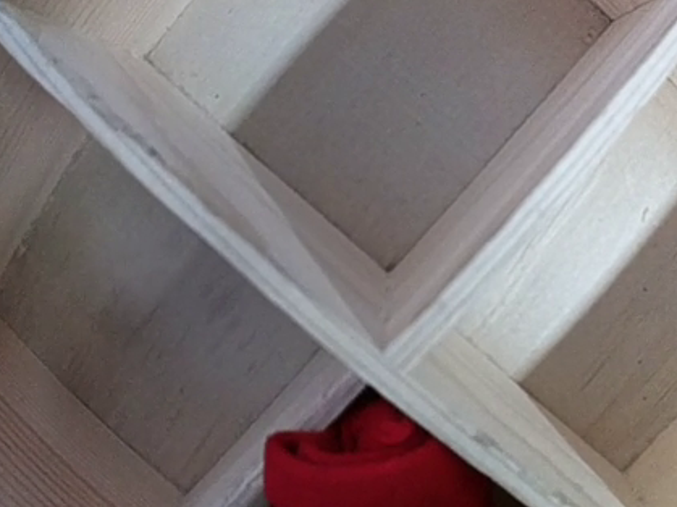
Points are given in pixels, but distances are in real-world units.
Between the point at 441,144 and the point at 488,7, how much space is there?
1.19 inches

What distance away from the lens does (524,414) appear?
0.302 ft

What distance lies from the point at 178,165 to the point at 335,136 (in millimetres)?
50

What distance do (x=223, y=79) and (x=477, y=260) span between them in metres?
0.073

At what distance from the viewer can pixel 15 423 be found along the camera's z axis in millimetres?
101

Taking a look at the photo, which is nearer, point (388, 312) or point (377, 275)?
point (388, 312)

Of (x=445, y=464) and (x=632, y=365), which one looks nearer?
(x=445, y=464)

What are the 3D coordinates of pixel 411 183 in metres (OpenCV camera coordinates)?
(0.014, -0.014, 0.109)

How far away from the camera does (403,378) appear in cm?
6.2

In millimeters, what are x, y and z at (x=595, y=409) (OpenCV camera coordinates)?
(57, 35, 111)

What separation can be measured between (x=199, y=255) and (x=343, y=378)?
5.5 cm

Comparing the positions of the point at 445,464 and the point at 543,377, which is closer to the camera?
the point at 445,464

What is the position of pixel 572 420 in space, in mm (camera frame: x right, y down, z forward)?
(52, 38, 112)

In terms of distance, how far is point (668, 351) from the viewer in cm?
10.8

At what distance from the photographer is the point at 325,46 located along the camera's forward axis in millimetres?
106

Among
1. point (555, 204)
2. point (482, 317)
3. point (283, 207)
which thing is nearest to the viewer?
point (555, 204)

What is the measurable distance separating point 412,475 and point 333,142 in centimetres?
6.7

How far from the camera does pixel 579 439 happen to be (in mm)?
108

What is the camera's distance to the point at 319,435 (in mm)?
72

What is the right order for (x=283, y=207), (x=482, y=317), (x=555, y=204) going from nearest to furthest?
1. (x=555, y=204)
2. (x=283, y=207)
3. (x=482, y=317)

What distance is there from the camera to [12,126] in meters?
0.085

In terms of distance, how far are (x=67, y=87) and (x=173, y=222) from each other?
0.190 ft

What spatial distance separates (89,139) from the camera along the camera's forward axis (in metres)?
0.115
